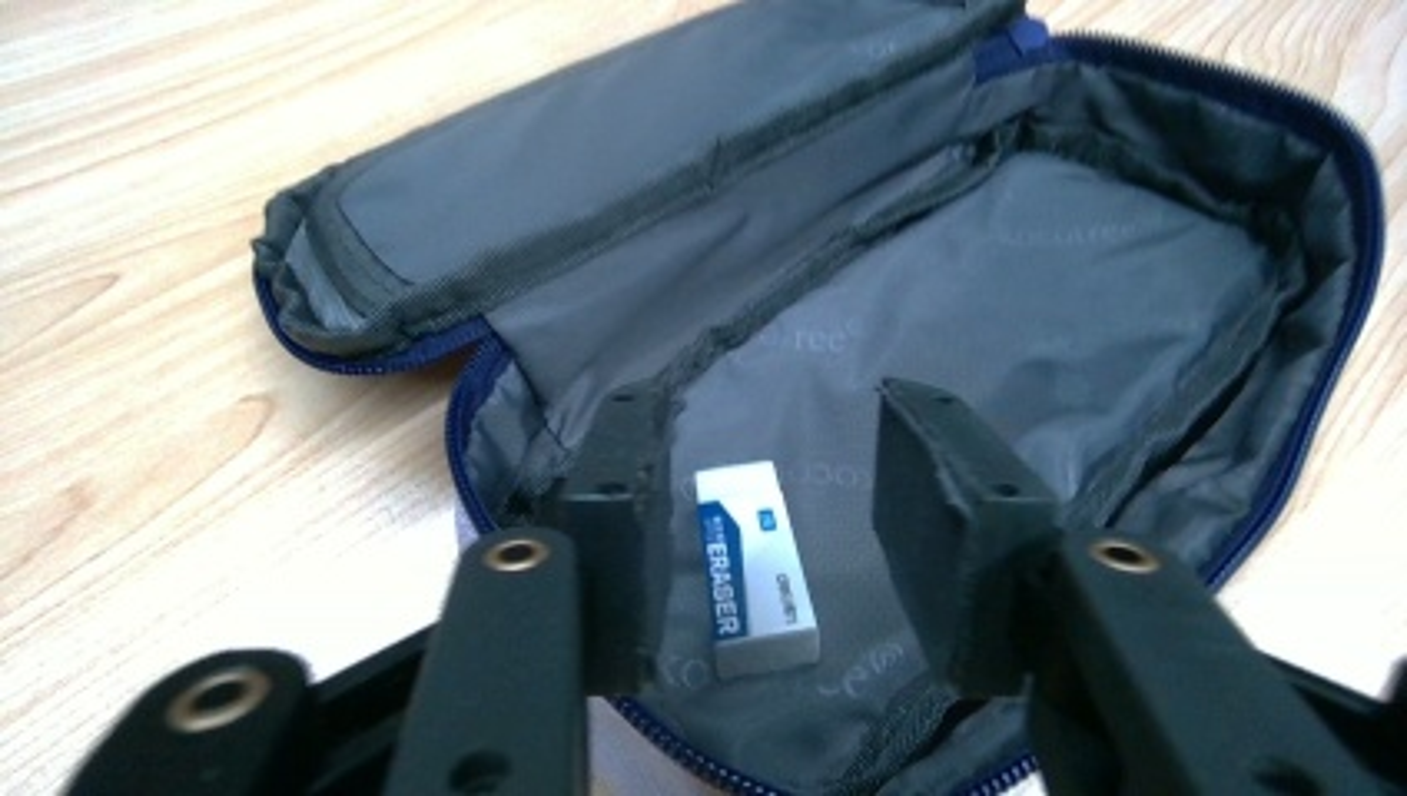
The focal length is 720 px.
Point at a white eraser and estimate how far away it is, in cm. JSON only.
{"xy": [758, 598], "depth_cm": 13.1}
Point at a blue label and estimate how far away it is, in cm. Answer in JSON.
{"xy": [721, 535], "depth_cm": 14.1}
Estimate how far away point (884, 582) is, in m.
0.15
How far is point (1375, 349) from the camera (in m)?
0.20
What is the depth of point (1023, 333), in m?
0.19
